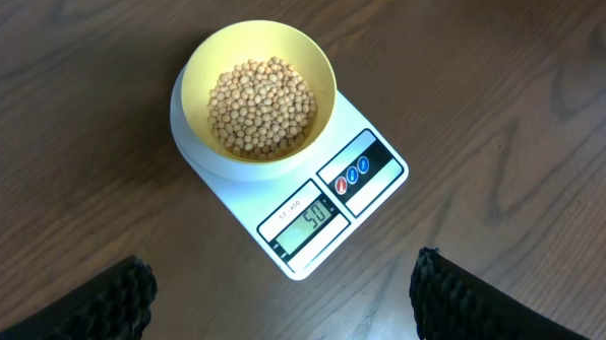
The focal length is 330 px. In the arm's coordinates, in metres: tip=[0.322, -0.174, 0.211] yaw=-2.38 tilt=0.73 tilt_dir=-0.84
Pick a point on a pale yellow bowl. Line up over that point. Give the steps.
Pale yellow bowl: pixel (256, 40)
Where the gripper would land: (274, 257)
Offset right in the picture ≈ -0.019 m
Offset up in the picture ≈ 0.178 m
Picture right, in the arm's axes = (cos(yaw), sin(yaw)) = (cos(-2.38), sin(-2.38)) = (-0.724, -0.690)
Picture up, in the arm's axes = (-sin(yaw), cos(yaw)) = (0.690, -0.724)
Move = offset right × picture right + offset up × picture up = -0.019 × (-0.724, -0.690) + 0.178 × (0.690, -0.724) = (0.137, -0.116) m
Goal = tip + move = (0.322, -0.174) + (0.137, -0.116) = (0.459, -0.290) m
Length of the move = √(0.137² + (-0.116)²) = 0.180 m
Already lined up (within 0.02 m)? 0.180 ≥ 0.02, so no
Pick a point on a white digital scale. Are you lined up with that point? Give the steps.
White digital scale: pixel (299, 207)
Where the gripper would land: (274, 257)
Offset right in the picture ≈ 0.021 m
Offset up in the picture ≈ 0.044 m
Picture right, in the arm's axes = (cos(yaw), sin(yaw)) = (cos(-2.38), sin(-2.38)) = (-0.724, -0.690)
Picture up, in the arm's axes = (-sin(yaw), cos(yaw)) = (0.690, -0.724)
Move = offset right × picture right + offset up × picture up = 0.021 × (-0.724, -0.690) + 0.044 × (0.690, -0.724) = (0.015, -0.046) m
Goal = tip + move = (0.322, -0.174) + (0.015, -0.046) = (0.337, -0.220) m
Length of the move = √(0.015² + (-0.046)²) = 0.048 m
Lined up (within 0.02 m)? 0.048 ≥ 0.02, so no
